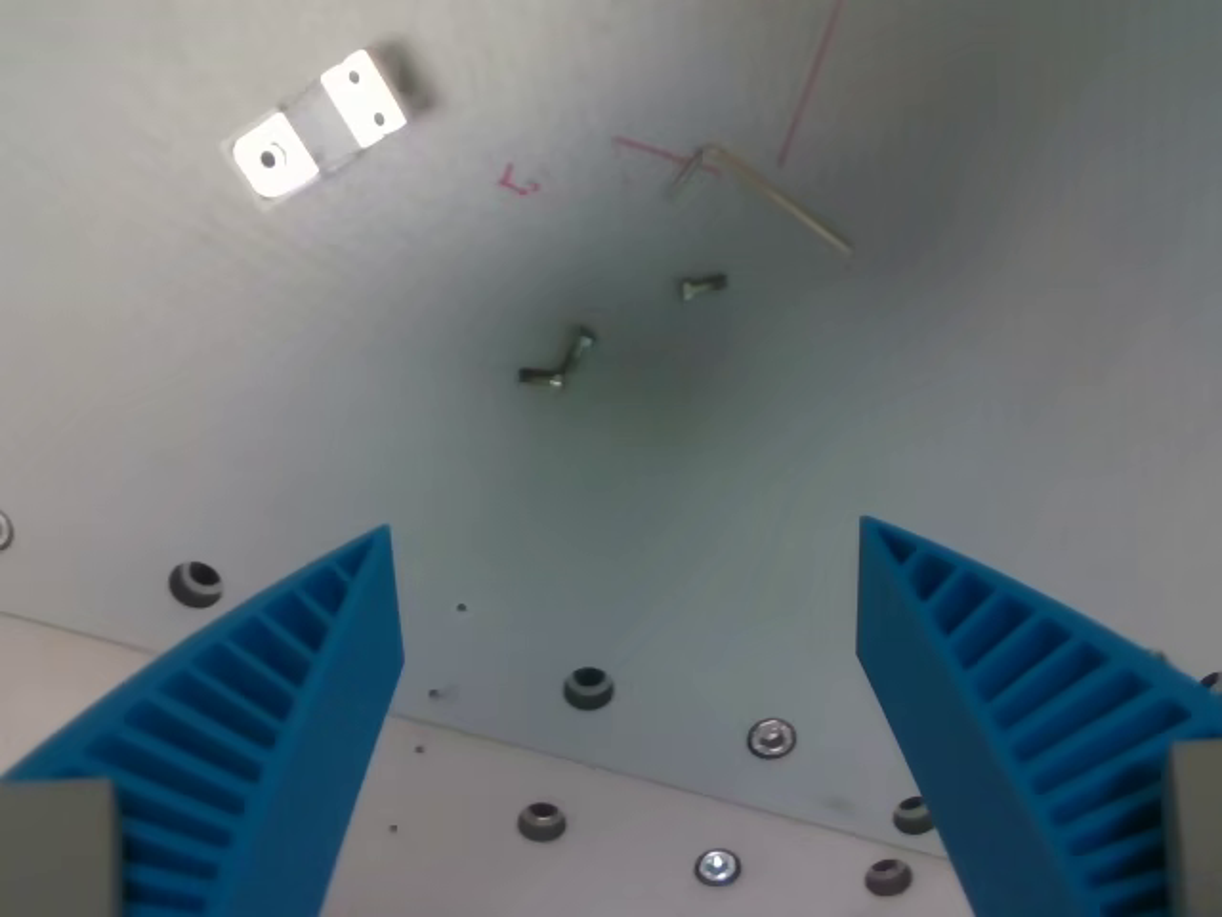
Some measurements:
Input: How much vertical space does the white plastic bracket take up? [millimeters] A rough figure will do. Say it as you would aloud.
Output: twenty-eight millimetres
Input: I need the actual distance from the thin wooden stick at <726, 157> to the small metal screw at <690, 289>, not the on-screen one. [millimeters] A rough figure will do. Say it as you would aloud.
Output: forty millimetres
